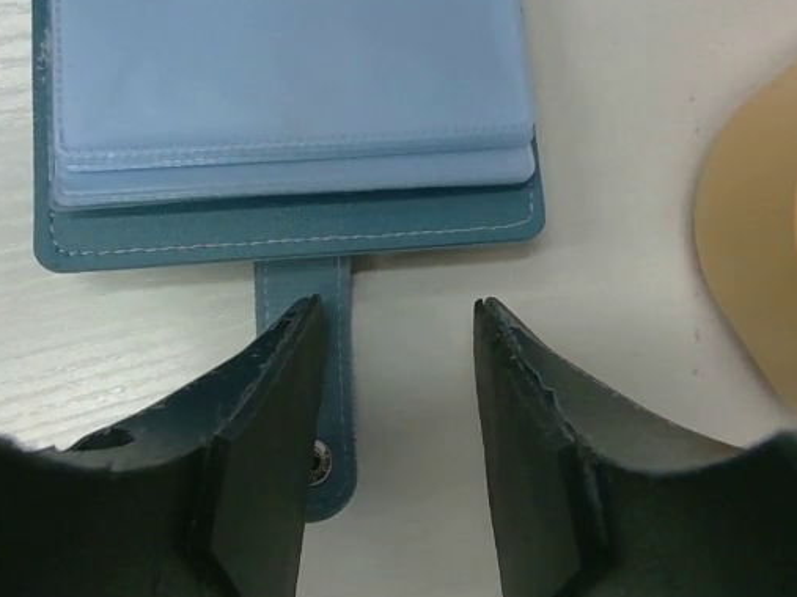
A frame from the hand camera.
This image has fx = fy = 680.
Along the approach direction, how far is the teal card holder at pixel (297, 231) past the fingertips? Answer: About 0.3in.
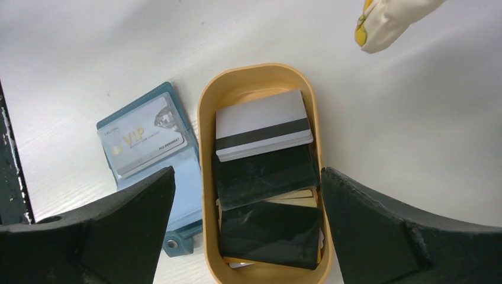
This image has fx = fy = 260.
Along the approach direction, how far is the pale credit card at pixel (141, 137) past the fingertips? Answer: About 3.7in.
